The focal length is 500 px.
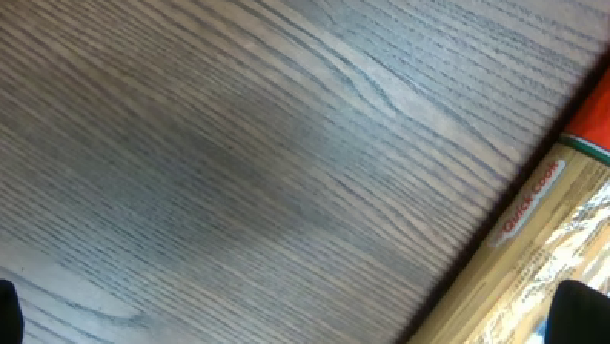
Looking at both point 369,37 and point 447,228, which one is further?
point 447,228

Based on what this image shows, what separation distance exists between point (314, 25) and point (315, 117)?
4.2 centimetres

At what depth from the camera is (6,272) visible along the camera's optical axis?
233 millimetres

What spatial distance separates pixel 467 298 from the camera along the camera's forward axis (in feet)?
0.791

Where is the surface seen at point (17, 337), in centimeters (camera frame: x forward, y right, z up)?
(9.3, -5.4, -3.1)

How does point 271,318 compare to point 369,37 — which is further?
point 271,318

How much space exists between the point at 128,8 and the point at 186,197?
0.090 m

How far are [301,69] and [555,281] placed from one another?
14.8 centimetres

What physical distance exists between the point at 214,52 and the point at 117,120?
5.4 cm

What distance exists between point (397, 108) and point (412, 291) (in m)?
0.092

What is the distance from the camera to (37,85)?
215 mm

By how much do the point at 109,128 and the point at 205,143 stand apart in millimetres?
44

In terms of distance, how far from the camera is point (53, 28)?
0.211 m

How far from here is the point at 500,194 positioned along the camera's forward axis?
25.1 centimetres

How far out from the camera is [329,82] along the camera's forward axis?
23.0 centimetres

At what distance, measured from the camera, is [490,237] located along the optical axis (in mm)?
245

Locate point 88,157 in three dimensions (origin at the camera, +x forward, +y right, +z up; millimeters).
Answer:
(225, -100, 7)

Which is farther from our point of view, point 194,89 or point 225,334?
point 225,334

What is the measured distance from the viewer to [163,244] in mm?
238

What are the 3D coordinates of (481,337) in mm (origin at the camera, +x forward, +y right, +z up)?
(237, 80, -74)

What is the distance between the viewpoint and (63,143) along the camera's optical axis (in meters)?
0.222
